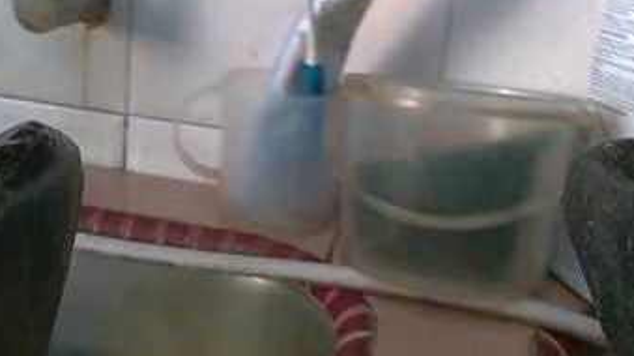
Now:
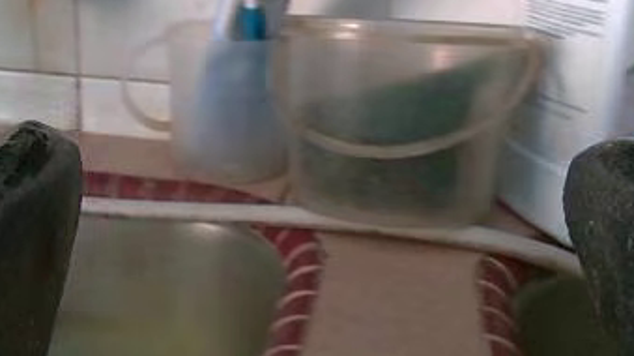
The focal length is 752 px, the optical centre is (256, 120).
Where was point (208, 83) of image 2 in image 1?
[262, 135]
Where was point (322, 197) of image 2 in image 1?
[374, 260]
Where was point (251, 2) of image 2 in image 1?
[311, 59]
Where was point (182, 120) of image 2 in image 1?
[232, 169]
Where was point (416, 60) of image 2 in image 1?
[479, 131]
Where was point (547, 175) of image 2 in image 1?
hidden
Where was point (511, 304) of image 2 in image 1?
out of view
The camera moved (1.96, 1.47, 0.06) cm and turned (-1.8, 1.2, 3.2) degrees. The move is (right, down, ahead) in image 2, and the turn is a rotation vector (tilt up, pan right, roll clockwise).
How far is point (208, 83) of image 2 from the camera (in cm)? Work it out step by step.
In image 1: (262, 135)
Lens distortion: small
With the camera's turn undone = (262, 135) rotated by (1.8, -1.2, -3.2) degrees = (246, 111)
Parallax in x = 246 - 208 = 38 px
Pixels from centre = 246 - 256 = -10 px
Depth = (focal length × move right - pixels from centre × move ahead) / parallax = (752 × 1.96 - (-10) × 0.06) / 38 = (1473.92 - (-0.6)) / 38 = 1474.52 / 38 = 38.8 cm
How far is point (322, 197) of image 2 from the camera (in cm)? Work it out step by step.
In image 1: (374, 260)
Lens distortion: small
With the camera's turn undone = (374, 260) rotated by (1.8, -1.2, -3.2) degrees = (364, 229)
Parallax in x = 364 - 322 = 42 px
Pixels from centre = 364 - 256 = 108 px
Depth = (focal length × move right - pixels from centre × move ahead) / parallax = (752 × 1.96 - 108 × 0.06) / 42 = (1473.92 - 6.48) / 42 = 1467.44 / 42 = 34.9 cm
